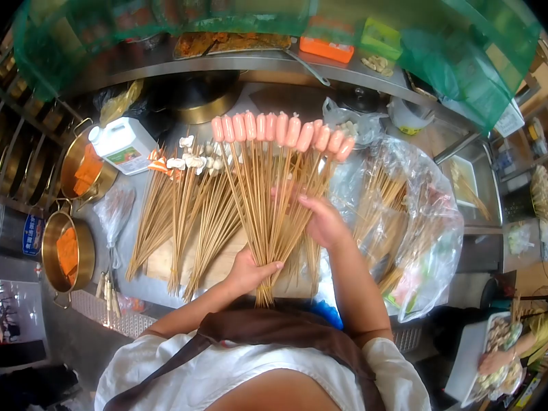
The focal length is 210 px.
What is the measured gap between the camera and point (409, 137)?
712 mm

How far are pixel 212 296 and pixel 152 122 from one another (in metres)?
0.526

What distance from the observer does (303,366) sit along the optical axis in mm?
186

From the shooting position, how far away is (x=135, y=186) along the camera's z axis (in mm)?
586

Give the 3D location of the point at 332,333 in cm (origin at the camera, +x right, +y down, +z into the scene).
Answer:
(8.1, 17.7, 24.7)

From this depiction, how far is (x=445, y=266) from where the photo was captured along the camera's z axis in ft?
1.329

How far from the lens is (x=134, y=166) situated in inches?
21.19

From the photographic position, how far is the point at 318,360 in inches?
7.29

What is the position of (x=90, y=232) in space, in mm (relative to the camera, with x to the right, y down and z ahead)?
(-641, 92, 526)

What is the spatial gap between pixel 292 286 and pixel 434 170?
58.7 cm

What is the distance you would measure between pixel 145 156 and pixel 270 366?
0.602 m

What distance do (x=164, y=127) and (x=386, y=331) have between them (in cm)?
78.2

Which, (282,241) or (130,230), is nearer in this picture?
(282,241)

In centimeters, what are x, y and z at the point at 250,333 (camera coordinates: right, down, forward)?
(-3.0, 16.3, 23.3)

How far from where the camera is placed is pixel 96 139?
39.4 centimetres

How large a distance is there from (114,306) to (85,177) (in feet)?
1.477

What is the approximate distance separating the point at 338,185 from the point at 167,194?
474mm

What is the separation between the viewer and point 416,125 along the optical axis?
0.631 metres

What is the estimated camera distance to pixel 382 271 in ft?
1.734
